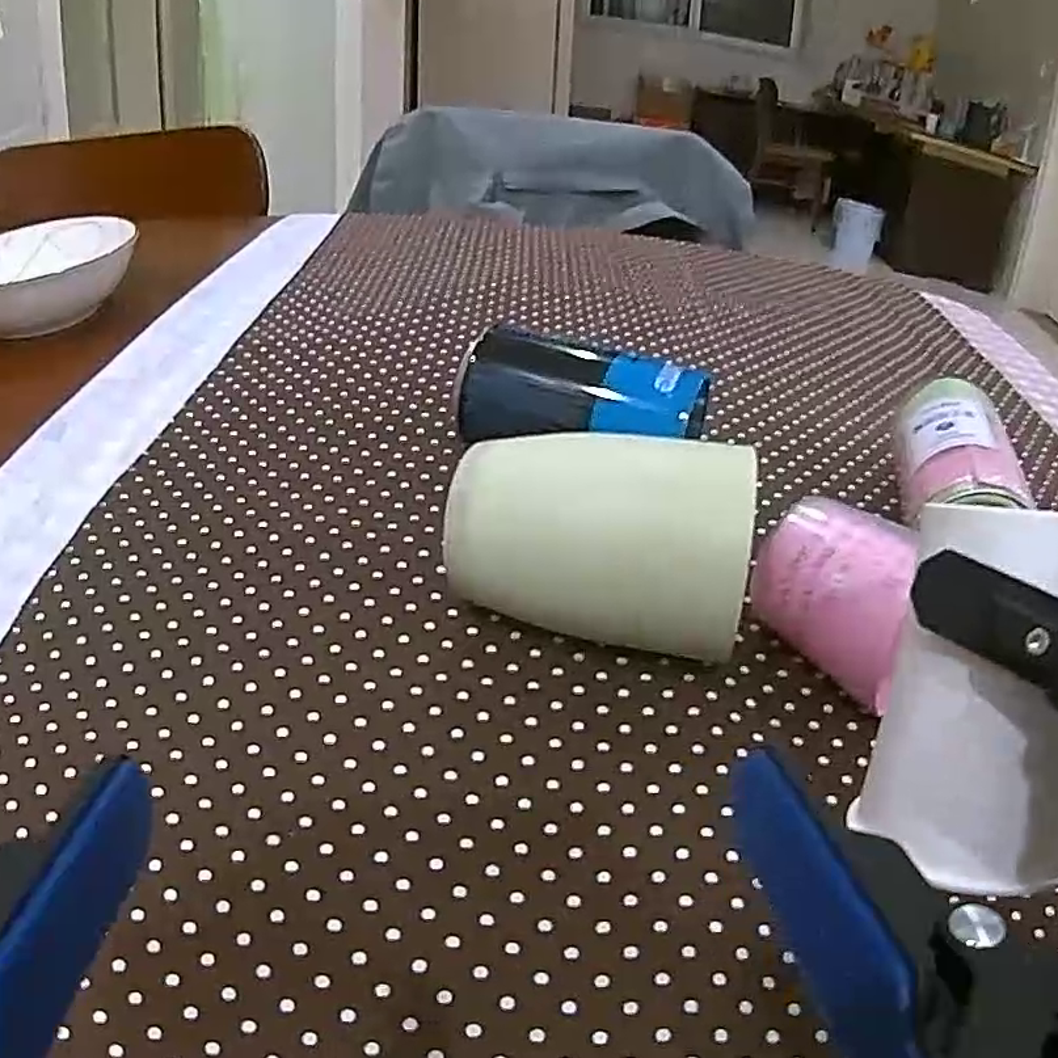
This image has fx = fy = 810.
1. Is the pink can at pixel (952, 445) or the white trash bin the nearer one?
the pink can
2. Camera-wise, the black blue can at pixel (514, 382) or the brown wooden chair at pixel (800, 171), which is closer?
the black blue can
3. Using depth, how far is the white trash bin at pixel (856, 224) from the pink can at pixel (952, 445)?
3767 millimeters
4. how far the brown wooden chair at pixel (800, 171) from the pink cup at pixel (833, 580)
4592 millimeters
